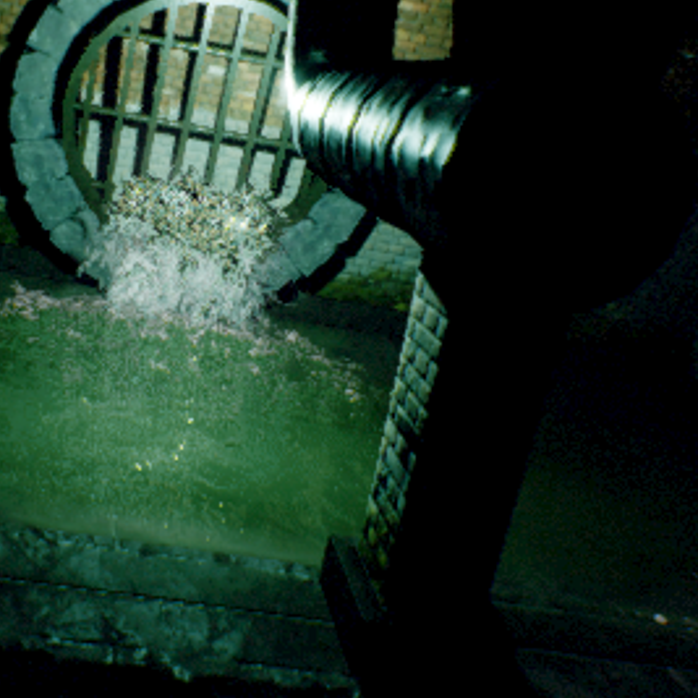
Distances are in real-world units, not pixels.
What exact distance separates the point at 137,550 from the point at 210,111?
481 cm

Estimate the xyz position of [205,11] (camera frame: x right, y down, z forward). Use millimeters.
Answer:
(-1288, -3050, 7140)

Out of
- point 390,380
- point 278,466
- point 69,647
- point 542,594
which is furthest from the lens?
point 390,380

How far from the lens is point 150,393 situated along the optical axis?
6.82 meters

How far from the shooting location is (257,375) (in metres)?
7.48

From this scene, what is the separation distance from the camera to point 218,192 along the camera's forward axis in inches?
308

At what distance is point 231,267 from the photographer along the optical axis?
25.7 feet

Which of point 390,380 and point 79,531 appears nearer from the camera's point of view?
point 79,531

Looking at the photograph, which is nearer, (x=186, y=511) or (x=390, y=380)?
(x=186, y=511)

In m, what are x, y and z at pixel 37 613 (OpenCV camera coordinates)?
(-1.23, 1.03, 3.32)

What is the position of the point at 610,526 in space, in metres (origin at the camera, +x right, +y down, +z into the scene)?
(1.82, 1.23, 6.83)

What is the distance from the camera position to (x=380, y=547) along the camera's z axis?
3.74 meters

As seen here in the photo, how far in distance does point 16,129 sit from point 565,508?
5.45 metres

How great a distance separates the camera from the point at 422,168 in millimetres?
2266

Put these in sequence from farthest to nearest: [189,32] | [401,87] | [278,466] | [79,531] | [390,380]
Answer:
[390,380] > [189,32] > [278,466] > [79,531] > [401,87]

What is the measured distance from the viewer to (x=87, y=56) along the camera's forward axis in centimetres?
660

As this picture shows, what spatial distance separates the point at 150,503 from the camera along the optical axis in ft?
16.4

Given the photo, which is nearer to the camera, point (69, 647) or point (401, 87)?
point (401, 87)

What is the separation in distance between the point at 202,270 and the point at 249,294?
51 cm

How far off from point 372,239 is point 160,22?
116 inches

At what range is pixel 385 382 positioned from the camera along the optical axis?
8044mm

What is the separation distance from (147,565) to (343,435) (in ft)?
11.2

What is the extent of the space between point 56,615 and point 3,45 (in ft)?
18.1
